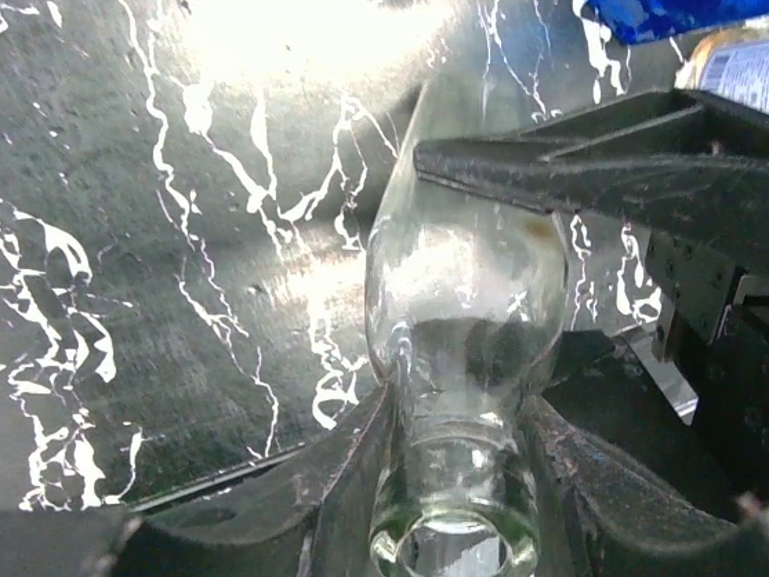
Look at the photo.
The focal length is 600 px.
If the hand keeps moving straight where it points, how far until the fingertips are level with the blue bottle? [mm] Answer: Ignoring sideways offset, the blue bottle is ahead of the fingertips along the approach axis by 243 mm.
Check whether the blue bottle lies right of the TCP. Answer: Yes
